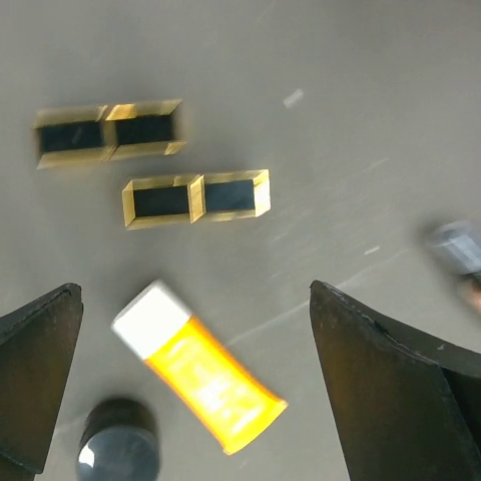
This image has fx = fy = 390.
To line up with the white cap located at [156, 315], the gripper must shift left.
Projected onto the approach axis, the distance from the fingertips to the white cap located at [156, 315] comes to 2.5 cm.
